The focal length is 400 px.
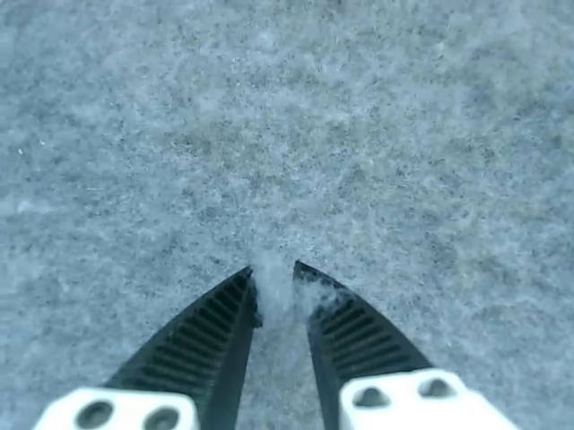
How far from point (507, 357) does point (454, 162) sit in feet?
0.213

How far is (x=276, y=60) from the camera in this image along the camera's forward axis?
0.468 feet

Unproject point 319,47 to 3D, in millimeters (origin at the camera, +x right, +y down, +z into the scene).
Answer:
(11, -58, 142)

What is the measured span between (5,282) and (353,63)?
0.142 m

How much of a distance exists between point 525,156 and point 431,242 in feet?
0.139

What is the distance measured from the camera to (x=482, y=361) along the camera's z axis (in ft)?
0.424

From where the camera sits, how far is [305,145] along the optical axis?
139 mm

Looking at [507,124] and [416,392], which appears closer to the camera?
[416,392]

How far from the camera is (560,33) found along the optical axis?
0.138m

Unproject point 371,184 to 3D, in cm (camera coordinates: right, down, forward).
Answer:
(2.9, -1.0, 13.7)

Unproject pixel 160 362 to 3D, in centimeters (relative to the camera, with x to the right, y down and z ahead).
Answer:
(-2.7, 3.2, 8.7)

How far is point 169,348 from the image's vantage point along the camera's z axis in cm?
9.2

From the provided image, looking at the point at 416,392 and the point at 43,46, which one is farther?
the point at 43,46

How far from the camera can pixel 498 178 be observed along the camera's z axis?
13.5 cm

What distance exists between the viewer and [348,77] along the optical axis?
0.141 meters

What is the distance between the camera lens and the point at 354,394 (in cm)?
7.5

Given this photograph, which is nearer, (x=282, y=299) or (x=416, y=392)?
(x=416, y=392)

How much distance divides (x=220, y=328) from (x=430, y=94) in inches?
4.03

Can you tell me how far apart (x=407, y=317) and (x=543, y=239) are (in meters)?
0.051

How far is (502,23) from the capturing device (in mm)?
139

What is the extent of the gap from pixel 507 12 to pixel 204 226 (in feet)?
0.419
